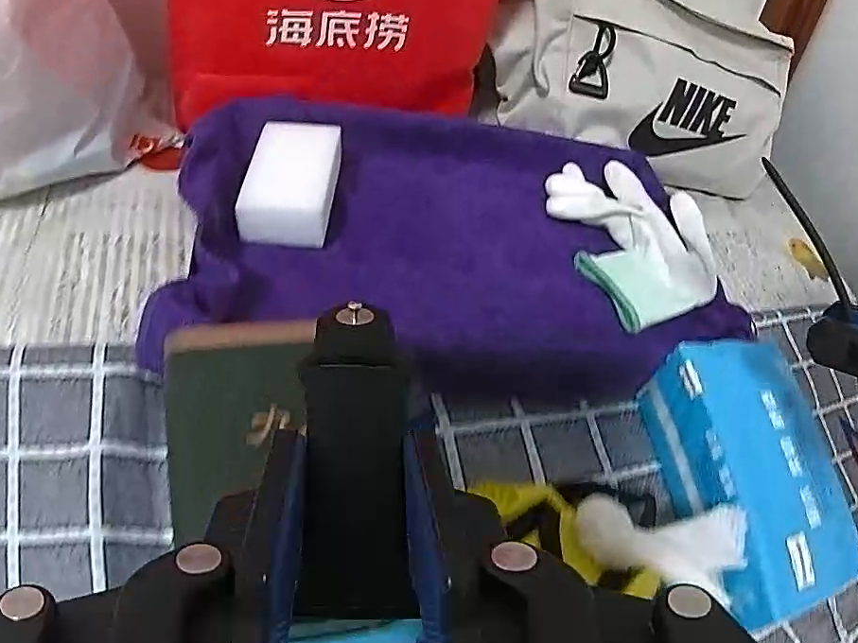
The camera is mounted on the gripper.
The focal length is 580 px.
<question>What does the white foam block near (285, 199) measure across? In cm, please.</question>
<answer>roughly 5.4 cm</answer>
<question>What's the z-distance of the white foam block near (285, 199) from the camera? In cm, please.</question>
<answer>roughly 32.2 cm</answer>
